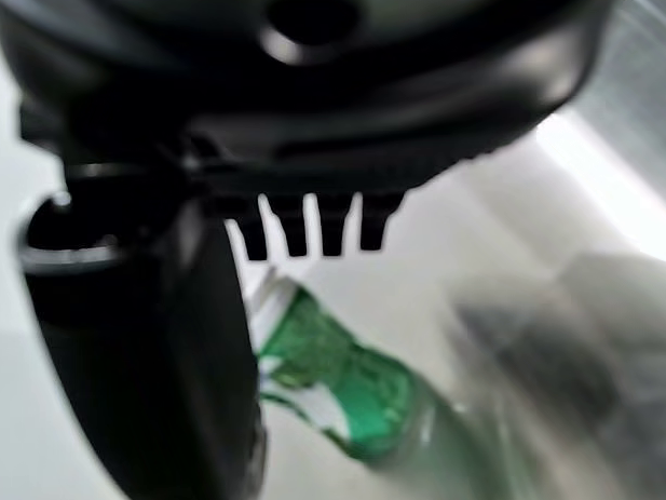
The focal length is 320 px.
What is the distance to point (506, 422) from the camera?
0.518ft

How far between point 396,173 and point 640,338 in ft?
0.507

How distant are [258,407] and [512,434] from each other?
133 millimetres

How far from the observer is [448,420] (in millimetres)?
127

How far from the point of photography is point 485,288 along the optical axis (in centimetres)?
20.2

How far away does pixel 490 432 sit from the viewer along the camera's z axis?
160 millimetres

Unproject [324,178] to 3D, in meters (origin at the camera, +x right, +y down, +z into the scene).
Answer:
(-0.002, -0.014, 0.067)

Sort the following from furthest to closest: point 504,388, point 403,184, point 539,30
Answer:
1. point 504,388
2. point 403,184
3. point 539,30

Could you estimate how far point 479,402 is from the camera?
0.170 m

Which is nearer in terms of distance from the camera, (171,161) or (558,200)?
(171,161)

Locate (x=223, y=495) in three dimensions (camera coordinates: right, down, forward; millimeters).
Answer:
(-25, 56, 72)

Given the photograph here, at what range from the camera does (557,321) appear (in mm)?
165

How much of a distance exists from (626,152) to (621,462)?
15.7cm

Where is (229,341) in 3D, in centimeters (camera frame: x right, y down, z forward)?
(-2.3, 2.1, 7.2)

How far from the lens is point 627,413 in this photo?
0.135 m

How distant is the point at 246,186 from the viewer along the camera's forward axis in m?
0.067

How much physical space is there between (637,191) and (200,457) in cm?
22.3

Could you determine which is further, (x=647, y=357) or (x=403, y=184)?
(x=647, y=357)

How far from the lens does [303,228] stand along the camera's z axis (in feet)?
0.399

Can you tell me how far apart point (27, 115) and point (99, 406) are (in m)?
0.095

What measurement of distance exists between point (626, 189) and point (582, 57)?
169 mm

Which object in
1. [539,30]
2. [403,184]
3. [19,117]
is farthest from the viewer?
[19,117]

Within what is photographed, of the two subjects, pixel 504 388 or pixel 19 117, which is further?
pixel 504 388
